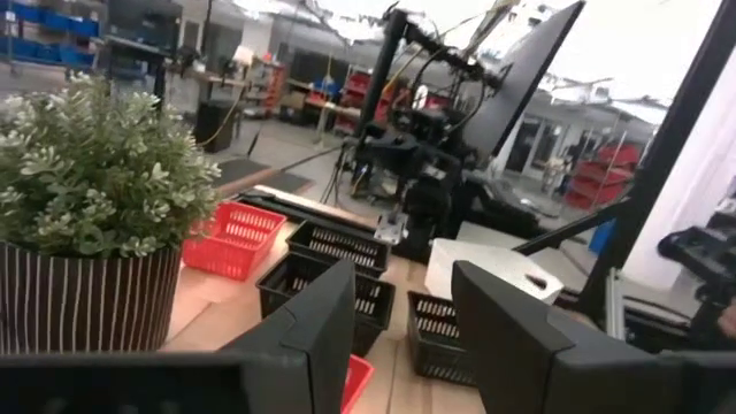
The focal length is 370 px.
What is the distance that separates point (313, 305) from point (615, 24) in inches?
158.20

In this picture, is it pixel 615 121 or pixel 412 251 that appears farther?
pixel 615 121

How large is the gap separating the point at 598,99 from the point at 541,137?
0.566 metres

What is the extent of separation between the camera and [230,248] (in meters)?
0.460

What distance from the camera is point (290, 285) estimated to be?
473 millimetres

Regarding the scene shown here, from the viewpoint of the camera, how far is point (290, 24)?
395.8cm

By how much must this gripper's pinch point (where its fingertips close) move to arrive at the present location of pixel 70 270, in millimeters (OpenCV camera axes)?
(-215, 22, 141)

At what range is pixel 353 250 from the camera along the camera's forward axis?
0.588 m

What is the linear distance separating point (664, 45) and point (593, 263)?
11.257ft

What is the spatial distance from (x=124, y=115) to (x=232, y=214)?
0.357m

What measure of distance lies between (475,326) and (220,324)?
36.7 cm

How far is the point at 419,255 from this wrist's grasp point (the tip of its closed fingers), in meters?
0.575

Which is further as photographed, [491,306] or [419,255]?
[419,255]

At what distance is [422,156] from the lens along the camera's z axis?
0.558 metres

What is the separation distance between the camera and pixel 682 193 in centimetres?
261.9

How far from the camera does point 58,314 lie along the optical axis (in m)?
0.260

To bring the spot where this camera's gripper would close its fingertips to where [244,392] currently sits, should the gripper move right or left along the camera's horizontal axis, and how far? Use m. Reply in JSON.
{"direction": "left", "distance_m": 0.022}

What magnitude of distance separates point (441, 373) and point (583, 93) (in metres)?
3.667

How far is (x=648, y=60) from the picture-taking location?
313.6cm

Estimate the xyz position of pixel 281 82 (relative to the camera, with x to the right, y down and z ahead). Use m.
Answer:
(-1.004, -1.427, 4.125)

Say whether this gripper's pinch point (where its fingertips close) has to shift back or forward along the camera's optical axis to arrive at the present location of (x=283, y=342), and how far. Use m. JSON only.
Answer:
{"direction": "back", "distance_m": 0.049}

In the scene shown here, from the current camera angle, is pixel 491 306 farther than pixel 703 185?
No

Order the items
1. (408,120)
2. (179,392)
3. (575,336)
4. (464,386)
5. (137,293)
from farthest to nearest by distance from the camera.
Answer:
(408,120)
(464,386)
(137,293)
(575,336)
(179,392)

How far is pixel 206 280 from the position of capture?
44.9 cm

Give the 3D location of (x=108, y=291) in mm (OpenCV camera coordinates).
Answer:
(-190, 58, 266)

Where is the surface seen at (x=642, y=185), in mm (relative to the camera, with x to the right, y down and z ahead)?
(479, -44, 653)

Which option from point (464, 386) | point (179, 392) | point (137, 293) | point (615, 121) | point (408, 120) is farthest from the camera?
point (615, 121)
